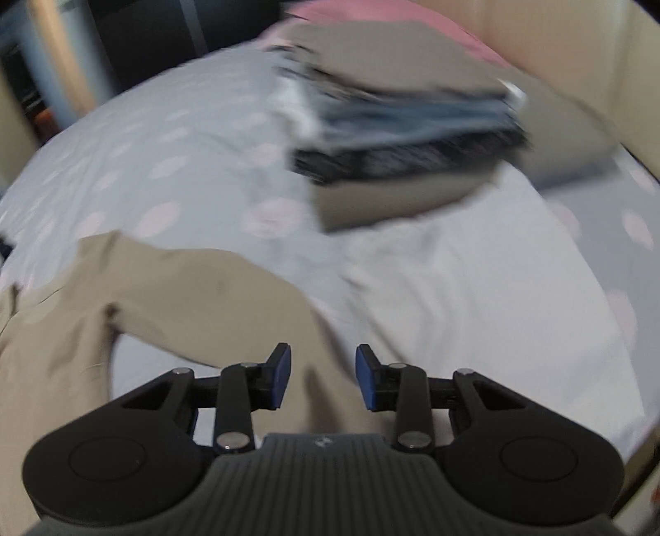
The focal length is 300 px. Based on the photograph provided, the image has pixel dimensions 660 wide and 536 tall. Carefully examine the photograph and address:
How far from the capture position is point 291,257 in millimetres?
312

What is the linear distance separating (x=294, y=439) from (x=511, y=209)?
11.99 inches

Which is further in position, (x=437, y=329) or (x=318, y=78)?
(x=318, y=78)

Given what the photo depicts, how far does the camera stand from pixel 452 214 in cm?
28.5

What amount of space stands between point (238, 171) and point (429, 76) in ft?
0.97

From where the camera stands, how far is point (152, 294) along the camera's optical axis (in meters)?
0.28

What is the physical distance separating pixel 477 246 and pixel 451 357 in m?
0.12

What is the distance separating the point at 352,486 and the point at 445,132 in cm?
31.1

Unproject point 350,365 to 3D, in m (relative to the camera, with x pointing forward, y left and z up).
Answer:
(0.239, -0.019, -0.071)

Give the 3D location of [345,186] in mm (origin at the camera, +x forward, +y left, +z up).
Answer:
(301, -20, 90)

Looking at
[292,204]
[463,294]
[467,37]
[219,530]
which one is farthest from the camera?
[467,37]

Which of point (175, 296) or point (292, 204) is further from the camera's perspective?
point (292, 204)

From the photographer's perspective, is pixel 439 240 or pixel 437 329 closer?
pixel 437 329

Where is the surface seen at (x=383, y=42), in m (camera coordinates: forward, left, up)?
(0.274, -0.066, 0.268)

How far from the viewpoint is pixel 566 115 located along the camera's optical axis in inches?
12.26

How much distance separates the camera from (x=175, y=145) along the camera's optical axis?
1.737 feet

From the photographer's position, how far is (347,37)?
0.947ft

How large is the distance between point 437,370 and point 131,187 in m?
0.56

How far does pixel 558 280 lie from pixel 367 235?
0.618 ft

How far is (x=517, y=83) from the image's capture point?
35.3 cm

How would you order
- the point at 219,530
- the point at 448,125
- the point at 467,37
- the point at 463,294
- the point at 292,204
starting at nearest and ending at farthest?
the point at 219,530, the point at 463,294, the point at 448,125, the point at 292,204, the point at 467,37

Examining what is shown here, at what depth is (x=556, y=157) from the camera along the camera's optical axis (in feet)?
0.94

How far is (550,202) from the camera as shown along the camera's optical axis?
0.31 m
